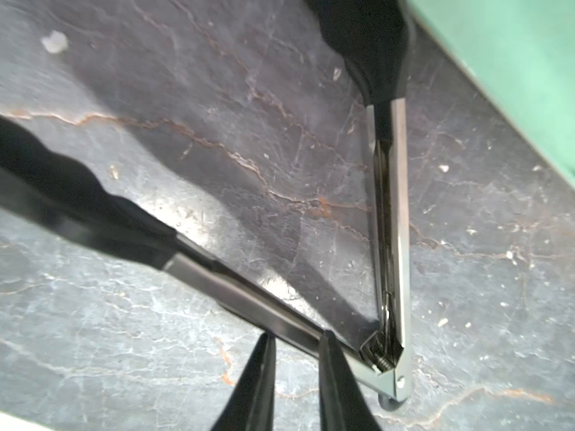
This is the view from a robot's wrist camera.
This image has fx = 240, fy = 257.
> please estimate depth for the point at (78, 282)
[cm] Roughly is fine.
Depth: 11cm.
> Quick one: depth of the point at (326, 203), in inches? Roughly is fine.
The depth is 5in.
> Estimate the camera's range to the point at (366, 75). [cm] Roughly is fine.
The point at (366, 75) sits about 10cm away.
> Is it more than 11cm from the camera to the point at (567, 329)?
yep
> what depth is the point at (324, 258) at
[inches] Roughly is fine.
Looks like 5in.
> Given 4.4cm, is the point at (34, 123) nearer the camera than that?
nope
